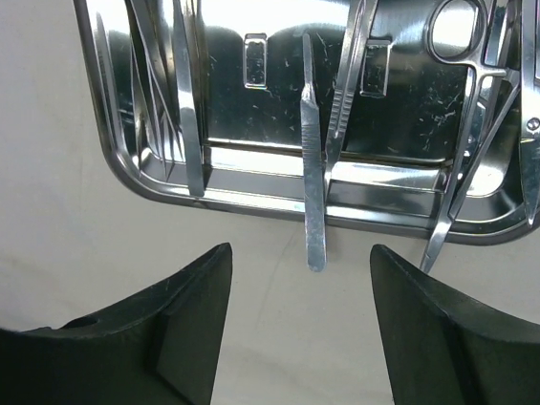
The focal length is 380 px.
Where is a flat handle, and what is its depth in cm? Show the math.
Pixel: (314, 192)
Opposite edges: (307, 33), (317, 271)
Size in pixels = sqrt((317 - 307)^2 + (271 - 33)^2) = 238 px
Physical size ≈ 12.5 cm
Depth = focal length * physical size / size in pixels = 380 * 12.5 / 238 = 20.0 cm
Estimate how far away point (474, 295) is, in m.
0.216
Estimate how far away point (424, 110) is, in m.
0.178
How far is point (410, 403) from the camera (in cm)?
9.5
